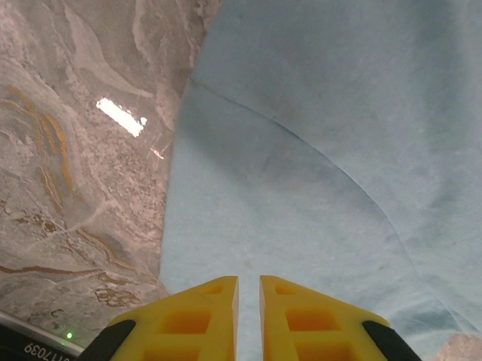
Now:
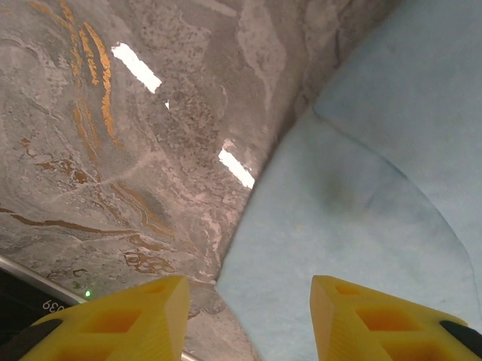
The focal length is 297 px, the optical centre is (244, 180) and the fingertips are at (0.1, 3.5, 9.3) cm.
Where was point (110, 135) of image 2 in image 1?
[71, 191]
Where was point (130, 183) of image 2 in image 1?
[92, 228]
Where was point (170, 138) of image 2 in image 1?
[119, 189]
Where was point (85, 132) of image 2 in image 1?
[51, 190]
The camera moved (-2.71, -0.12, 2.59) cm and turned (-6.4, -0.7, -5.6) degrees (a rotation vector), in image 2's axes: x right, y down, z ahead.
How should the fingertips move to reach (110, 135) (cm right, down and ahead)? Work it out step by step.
In image 1: (71, 191)
Lens distortion: small
Corrected for the turn = (71, 191) rotated by (6.4, 0.7, 5.6) degrees = (76, 141)
Parallax in x = 76 − 110 = -34 px
Pixels from centre = 76 − 244 = -168 px
Depth = (focal length × move right − pixels from centre × move ahead) ÷ parallax = (297 × (-2.71) − (-168) × 2.59) ÷ (-34) = (-804.87 − (-435.12)) ÷ (-34) = -369.75 ÷ (-34) = 10.9 cm
Right of the camera = (x − centre x) × depth ÷ focal length = (110 − 244) × 10.9 ÷ 297 = -4.9 cm
Down from the camera = (y − centre y) × depth ÷ focal length = (135 − 180) × 10.9 ÷ 297 = -1.7 cm
Offset = (right, down, depth) − fingertips = (-4.9, -1.7, 10.9) − (0.1, 3.5, 9.3) = (-5.0, -5.2, 1.6) cm
Would closing now pinch that exact spot? no
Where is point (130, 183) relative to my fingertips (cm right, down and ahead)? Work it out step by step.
In image 1: (92, 228)
Lens distortion: small
Corrected for the turn = (92, 228) rotated by (6.4, 0.7, 5.6) degrees = (96, 180)
Parallax in x = 96 − 130 = -34 px
Pixels from centre = 96 − 244 = -148 px
Depth = (focal length × move right − pixels from centre × move ahead) ÷ parallax = (297 × (-2.71) − (-148) × 2.59) ÷ (-34) = (-804.87 − (-383.32)) ÷ (-34) = -421.55 ÷ (-34) = 12.4 cm
Right of the camera = (x − centre x) × depth ÷ focal length = (130 − 244) × 12.4 ÷ 297 = -4.8 cm
Down from the camera = (y − centre y) × depth ÷ focal length = (183 − 180) × 12.4 ÷ 297 = 0.1 cm
Offset = (right, down, depth) − fingertips = (-4.8, 0.1, 12.4) − (0.1, 3.5, 9.3) = (-4.9, -3.4, 3.1) cm
Would closing now pinch that exact spot? no
